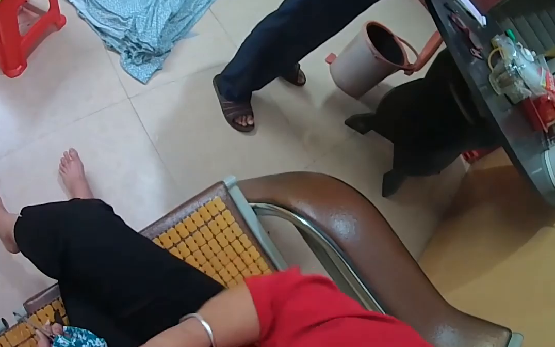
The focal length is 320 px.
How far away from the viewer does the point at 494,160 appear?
1.85 meters

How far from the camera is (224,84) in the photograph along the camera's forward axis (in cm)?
110.6

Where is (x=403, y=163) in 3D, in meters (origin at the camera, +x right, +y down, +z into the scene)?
(0.593, -0.040, 1.416)

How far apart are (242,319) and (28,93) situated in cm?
103.0

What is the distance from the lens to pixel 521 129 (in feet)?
2.85

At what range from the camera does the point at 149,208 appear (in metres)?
0.91

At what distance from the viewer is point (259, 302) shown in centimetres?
31.6

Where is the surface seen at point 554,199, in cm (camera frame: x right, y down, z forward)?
(96.2, 11.7, 78.8)

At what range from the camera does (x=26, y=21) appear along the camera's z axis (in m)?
0.84

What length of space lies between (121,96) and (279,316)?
0.93 meters

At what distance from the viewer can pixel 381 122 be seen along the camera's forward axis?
4.338 ft

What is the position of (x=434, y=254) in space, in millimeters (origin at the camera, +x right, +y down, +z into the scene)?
(772, 413, 1400)

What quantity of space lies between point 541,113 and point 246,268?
1009mm

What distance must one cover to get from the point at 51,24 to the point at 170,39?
19.55 inches

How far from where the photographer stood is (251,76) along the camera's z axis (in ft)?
3.38

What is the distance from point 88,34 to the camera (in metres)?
0.96

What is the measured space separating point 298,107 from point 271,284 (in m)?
1.07

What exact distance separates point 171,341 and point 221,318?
0.06 meters
